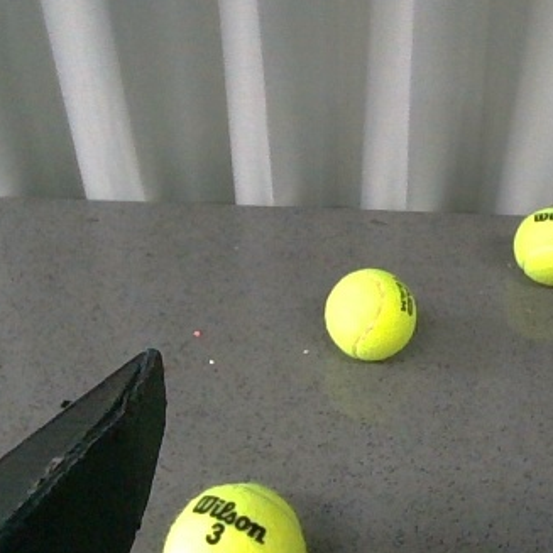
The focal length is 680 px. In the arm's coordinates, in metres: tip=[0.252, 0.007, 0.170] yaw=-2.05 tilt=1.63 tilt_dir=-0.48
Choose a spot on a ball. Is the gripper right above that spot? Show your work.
Ball: at (235, 545)
Spot straight below the gripper: below the image
Error right in the image ≈ -0.066 m
Error up in the image ≈ 0.131 m
Image right, in the arm's axes = (cos(yaw), sin(yaw)) = (cos(-2.05), sin(-2.05)) = (-0.461, -0.887)
Image up, in the arm's axes = (-sin(yaw), cos(yaw)) = (0.887, -0.461)
Move = error right × image right + error up × image up = -0.066 × (-0.461, -0.887) + 0.131 × (0.887, -0.461) = (0.147, -0.002) m
Goal = tip + move = (0.252, 0.007) + (0.147, -0.002) = (0.399, 0.005) m
Length of the move = √(0.147² + (-0.002)²) = 0.147 m
Lined up (within 0.02 m)? 0.147 ≥ 0.02, so no
